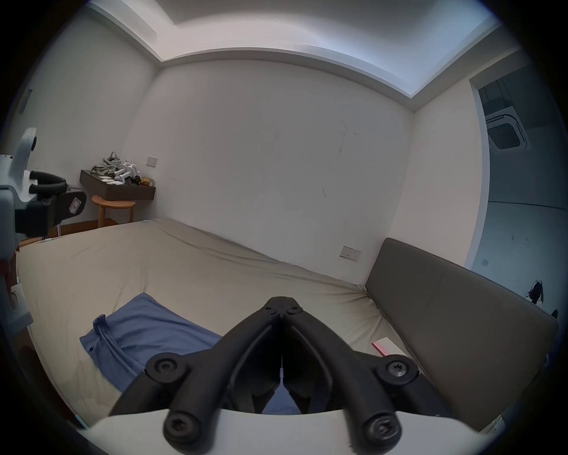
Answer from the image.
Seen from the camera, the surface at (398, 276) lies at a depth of 0.94 meters.
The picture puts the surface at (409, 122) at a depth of 1.15 meters.
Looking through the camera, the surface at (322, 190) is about 1.31 meters away.
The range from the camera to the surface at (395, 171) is 1.24 meters.
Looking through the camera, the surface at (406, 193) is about 1.19 meters away.
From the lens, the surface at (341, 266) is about 1.38 meters away.
